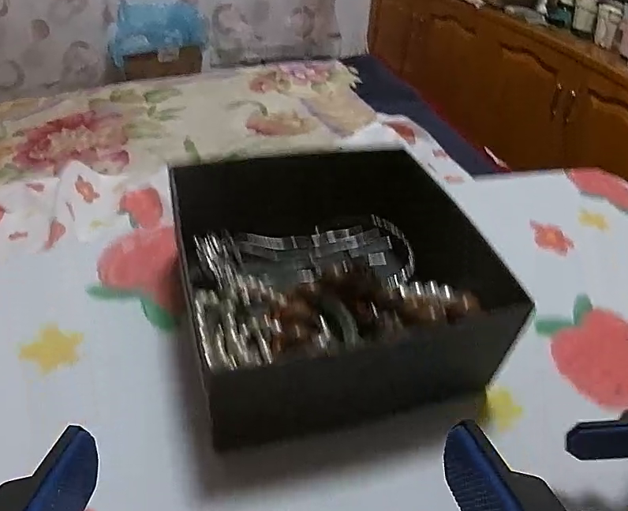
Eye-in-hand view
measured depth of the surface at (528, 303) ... 0.177 m.
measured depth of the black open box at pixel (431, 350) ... 0.169 m.
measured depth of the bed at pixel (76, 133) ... 0.973 m.
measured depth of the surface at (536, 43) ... 1.345 m.
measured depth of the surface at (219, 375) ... 0.140 m.
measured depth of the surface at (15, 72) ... 1.570 m.
